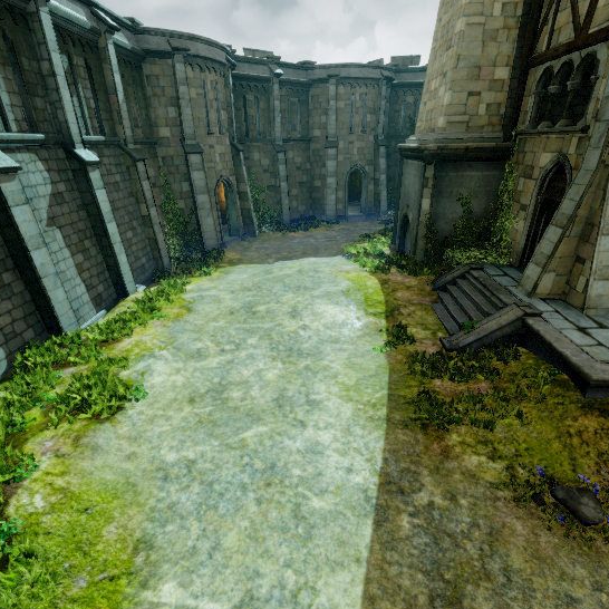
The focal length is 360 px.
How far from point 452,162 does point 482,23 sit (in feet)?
14.1

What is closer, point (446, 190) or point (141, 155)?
point (446, 190)

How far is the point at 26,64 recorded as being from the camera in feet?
34.1

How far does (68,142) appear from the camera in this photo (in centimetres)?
1164

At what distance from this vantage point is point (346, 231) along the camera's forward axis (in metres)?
24.8

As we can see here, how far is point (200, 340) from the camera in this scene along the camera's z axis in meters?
10.3

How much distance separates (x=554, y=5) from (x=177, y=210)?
1702 cm

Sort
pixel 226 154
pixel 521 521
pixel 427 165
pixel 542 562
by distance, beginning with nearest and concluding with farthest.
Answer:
pixel 542 562, pixel 521 521, pixel 427 165, pixel 226 154

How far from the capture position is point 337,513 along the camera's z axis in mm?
5621

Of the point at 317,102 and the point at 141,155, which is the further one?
the point at 317,102

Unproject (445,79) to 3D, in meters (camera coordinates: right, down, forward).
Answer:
(5.22, -8.33, 13.88)

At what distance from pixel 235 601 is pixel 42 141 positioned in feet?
42.3

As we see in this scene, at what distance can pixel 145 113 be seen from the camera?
17.6 m

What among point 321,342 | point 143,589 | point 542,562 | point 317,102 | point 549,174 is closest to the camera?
point 143,589

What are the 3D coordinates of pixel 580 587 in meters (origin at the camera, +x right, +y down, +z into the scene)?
(3.75, 3.86, 4.77)

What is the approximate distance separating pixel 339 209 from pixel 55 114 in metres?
20.7

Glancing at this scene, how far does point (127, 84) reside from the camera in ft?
52.5

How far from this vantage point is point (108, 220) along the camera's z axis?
42.4 ft

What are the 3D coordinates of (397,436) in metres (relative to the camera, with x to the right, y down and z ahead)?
(1.88, 2.71, 7.20)

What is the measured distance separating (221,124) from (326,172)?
30.7 ft

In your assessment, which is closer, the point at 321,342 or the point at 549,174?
the point at 321,342

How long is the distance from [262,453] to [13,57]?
1253cm

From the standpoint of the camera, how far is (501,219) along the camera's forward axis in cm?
1422
